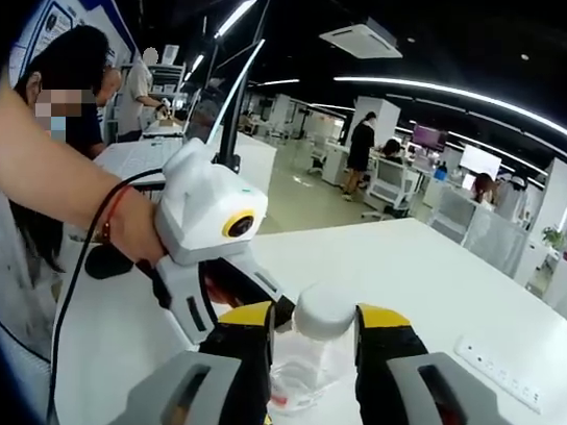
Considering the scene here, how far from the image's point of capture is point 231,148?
48.6cm

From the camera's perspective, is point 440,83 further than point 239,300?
Yes

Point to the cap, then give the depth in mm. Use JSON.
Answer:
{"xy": [325, 307], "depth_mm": 100}

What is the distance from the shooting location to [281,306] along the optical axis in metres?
0.183

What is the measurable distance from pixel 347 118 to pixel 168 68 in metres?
4.336

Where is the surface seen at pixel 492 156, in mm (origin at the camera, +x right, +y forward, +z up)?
(2811, 1902, 776)

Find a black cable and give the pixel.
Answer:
(74, 277)

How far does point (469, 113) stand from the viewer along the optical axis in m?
3.290

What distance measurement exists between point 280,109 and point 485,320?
17.593ft

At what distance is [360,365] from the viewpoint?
6.8 cm

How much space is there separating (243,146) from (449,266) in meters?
1.631

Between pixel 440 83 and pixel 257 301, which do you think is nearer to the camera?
pixel 257 301

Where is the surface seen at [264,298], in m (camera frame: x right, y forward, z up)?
(-0.019, 0.186, -0.077)

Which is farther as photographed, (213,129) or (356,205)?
(356,205)

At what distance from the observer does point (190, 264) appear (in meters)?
0.148

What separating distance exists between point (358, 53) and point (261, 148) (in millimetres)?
2621

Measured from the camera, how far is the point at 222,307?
0.953 feet

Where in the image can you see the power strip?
(499, 372)

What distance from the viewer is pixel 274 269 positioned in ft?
1.314

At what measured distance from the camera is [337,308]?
101 millimetres
